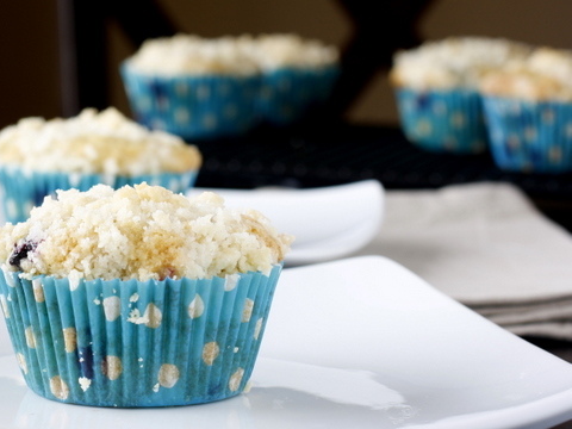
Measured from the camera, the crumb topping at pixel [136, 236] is four hundred thirty millimetres away.
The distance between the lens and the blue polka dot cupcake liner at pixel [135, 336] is four hundred thirty-six millimetres.
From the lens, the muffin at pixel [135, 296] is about four hundred twenty-eight millimetres away.
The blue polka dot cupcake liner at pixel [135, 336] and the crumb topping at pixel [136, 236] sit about twenty-five millimetres from each other.
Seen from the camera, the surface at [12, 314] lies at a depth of four hundred forty-four millimetres.
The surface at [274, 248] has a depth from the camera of four hundred forty-eight millimetres.
